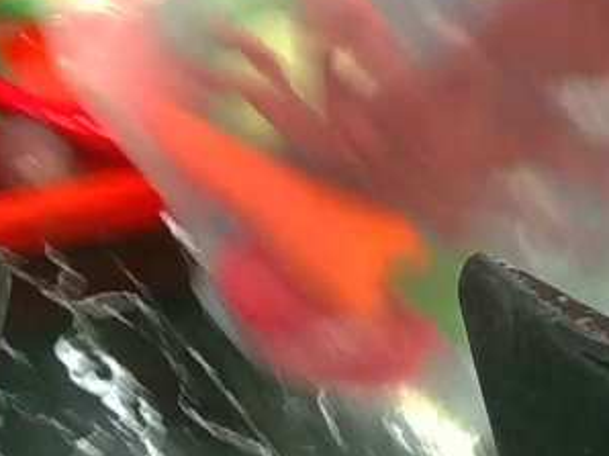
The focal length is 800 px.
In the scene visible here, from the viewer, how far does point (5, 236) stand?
43.9 cm

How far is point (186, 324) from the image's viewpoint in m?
0.48

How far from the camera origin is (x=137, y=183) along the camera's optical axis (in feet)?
1.38

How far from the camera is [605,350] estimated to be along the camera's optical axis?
10.7 cm

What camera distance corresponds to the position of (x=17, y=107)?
461mm

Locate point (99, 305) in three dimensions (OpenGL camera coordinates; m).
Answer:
(-0.121, -0.046, -0.466)

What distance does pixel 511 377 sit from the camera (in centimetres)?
12.5

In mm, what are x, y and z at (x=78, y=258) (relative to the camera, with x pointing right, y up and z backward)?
(-136, -18, -475)

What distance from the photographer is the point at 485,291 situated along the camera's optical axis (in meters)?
0.14

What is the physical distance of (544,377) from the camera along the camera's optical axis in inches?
4.45

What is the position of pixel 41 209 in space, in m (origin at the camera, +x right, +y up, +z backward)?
(-0.136, 0.010, -0.403)

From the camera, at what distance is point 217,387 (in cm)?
46.4
